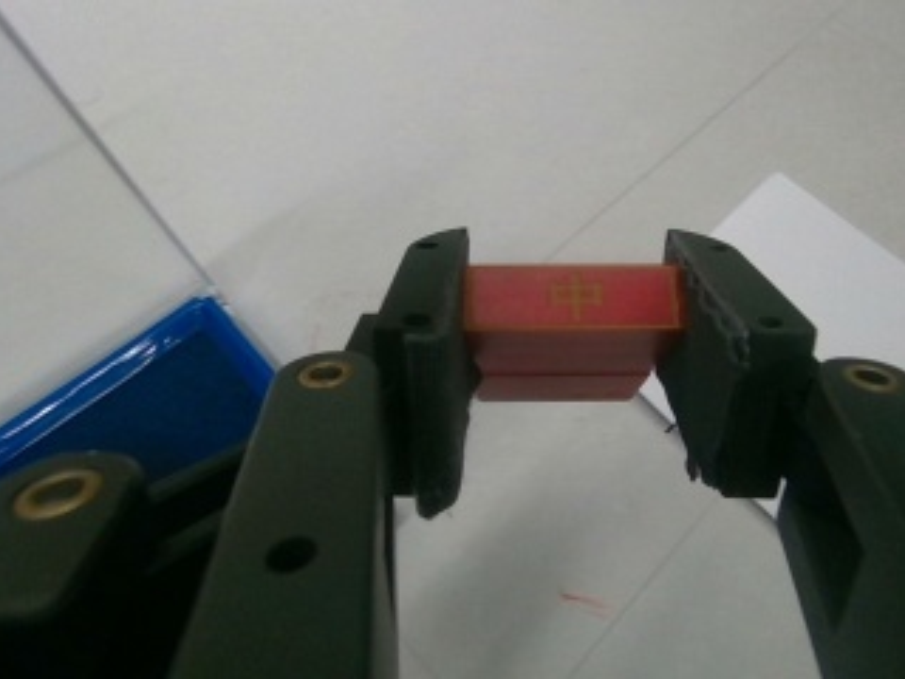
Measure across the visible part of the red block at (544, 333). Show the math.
Real span ≈ 2.9 cm
Opposite edges: (468, 333), (674, 333)
Span in pixels = 674 − 468 = 206 px
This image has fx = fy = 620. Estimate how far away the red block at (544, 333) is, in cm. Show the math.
Distance from the camera = focal length × real span ÷ span in pixels = 620 × 2.9 ÷ 206 = 8.7 cm
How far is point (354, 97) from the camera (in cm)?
24.2
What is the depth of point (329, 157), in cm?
22.9
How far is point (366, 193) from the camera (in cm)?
22.3
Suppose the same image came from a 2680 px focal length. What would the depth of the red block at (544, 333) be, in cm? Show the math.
Distance from the camera = focal length × real span ÷ span in pixels = 2680 × 2.9 ÷ 206 = 37.7 cm
